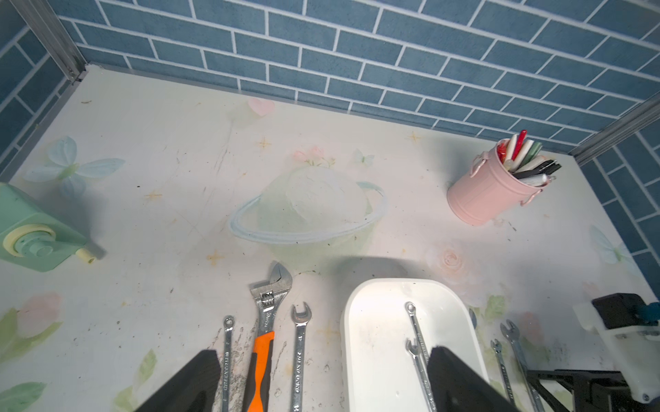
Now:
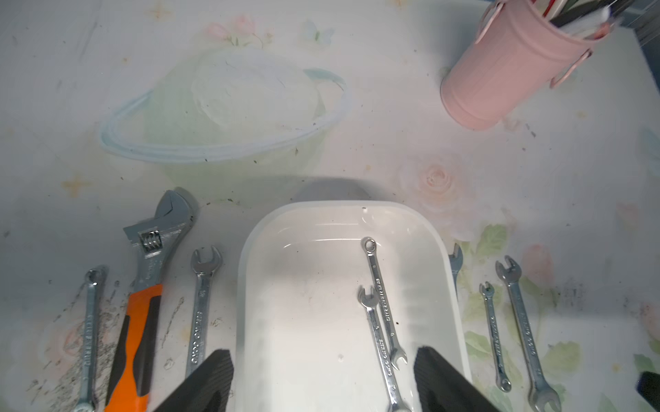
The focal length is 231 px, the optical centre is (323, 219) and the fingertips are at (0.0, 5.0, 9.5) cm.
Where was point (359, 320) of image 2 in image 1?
[408, 365]
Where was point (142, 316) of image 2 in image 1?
[264, 354]
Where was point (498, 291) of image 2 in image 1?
[504, 347]
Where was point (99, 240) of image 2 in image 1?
[230, 297]
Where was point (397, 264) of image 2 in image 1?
[431, 323]
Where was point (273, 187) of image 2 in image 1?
[341, 263]
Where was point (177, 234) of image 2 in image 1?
[284, 295]
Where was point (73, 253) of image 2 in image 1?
[213, 306]
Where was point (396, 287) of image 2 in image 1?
[433, 340]
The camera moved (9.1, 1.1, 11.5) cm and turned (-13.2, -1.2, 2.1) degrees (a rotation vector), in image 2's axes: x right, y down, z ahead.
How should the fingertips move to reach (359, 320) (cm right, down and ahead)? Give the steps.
Match in image 1: (408, 365)
Lens distortion: small
Corrected for the turn = (408, 365) rotated by (13.2, 1.2, -2.1) degrees = (408, 297)
Disparity in x = 408 - 359 = 49 px
Pixels from centre = 408 - 323 = 85 px
Depth = (focal length * move right - pixels from centre * move ahead) / disparity = (231 * 9.1 - 85 * 11.5) / 49 = (2102.1 - 977.5) / 49 = 1124.6 / 49 = 23.0 cm
Right of the camera ~ 3.6 cm
Down from the camera ~ 9.4 cm
Offset = (right, down, depth) - fingertips = (3.6, 9.4, 23.0) - (0.0, 5.0, 9.5) = (3.6, 4.4, 13.5) cm
Would closing now pinch that exact spot? no
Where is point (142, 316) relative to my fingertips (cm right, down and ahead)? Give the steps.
Match in image 1: (264, 354)
Lens distortion: small
Corrected for the turn = (264, 354) rotated by (13.2, 1.2, -2.1) degrees = (278, 291)
Disparity in x = 278 - 142 = 136 px
Pixels from centre = 278 - 323 = -45 px
Depth = (focal length * move right - pixels from centre * move ahead) / disparity = (231 * 9.1 - (-45) * 11.5) / 136 = (2102.1 - (-517.5)) / 136 = 2619.6 / 136 = 19.3 cm
Right of the camera ~ -15.1 cm
Down from the camera ~ 7.6 cm
Offset = (right, down, depth) - fingertips = (-15.1, 7.6, 19.3) - (0.0, 5.0, 9.5) = (-15.1, 2.6, 9.8) cm
Would closing now pinch that exact spot? no
